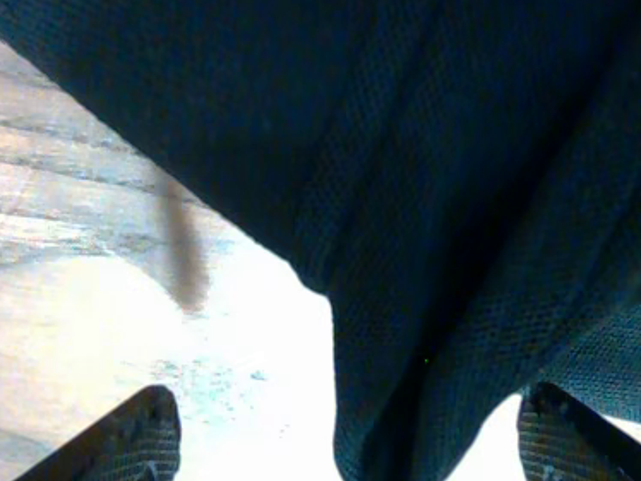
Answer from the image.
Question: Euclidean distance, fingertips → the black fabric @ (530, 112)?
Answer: Estimated at 5.8 centimetres.

